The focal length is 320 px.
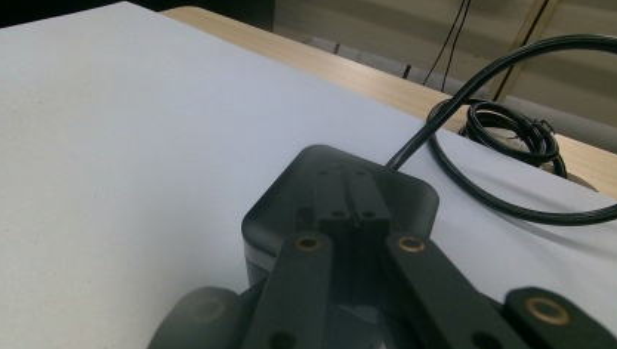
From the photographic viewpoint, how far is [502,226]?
18.9cm

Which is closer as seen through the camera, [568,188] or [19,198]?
[19,198]

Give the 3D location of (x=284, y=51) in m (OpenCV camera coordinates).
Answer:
(-0.029, -0.153, 0.397)

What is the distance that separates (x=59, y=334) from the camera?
13.1cm

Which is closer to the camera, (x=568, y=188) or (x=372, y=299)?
(x=372, y=299)

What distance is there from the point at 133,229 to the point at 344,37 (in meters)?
1.439

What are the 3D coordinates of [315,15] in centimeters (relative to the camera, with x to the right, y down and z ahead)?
(3.4, -71.5, 143.8)

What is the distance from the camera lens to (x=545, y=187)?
0.217m

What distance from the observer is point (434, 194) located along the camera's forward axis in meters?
0.126

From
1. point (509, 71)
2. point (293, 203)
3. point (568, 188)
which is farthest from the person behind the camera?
point (509, 71)

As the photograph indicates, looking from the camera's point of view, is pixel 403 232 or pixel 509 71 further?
pixel 509 71

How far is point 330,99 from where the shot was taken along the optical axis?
279 millimetres

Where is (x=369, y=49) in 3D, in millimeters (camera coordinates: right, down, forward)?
(267, -549, 1405)

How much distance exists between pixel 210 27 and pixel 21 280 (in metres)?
0.383

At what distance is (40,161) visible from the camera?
0.203 m

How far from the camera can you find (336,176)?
0.103 meters

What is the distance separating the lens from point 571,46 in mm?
159

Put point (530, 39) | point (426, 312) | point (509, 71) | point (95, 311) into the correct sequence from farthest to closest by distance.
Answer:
1. point (509, 71)
2. point (530, 39)
3. point (95, 311)
4. point (426, 312)

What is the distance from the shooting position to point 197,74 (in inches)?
11.67

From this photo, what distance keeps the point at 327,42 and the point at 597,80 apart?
1.024 meters

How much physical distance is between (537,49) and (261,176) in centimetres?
16.8

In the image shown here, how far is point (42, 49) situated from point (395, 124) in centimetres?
34.6

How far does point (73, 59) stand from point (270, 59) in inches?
7.31
